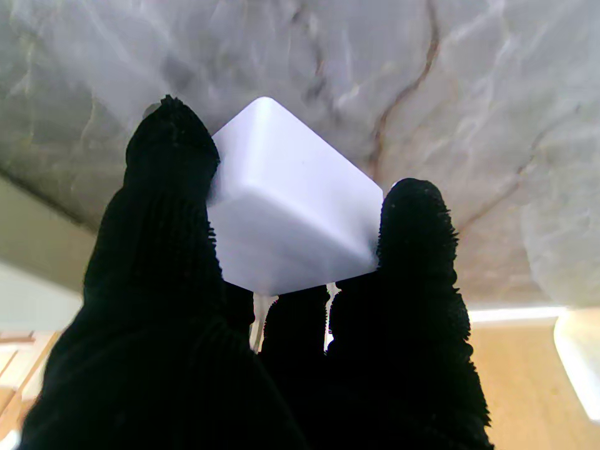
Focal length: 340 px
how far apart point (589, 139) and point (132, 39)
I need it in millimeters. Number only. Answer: 148
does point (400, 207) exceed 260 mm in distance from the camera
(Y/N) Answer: N
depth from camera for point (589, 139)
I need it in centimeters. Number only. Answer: 12.1
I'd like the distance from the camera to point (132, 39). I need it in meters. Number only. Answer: 0.089
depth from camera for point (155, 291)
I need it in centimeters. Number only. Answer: 6.2
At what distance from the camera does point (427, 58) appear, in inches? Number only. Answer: 3.7
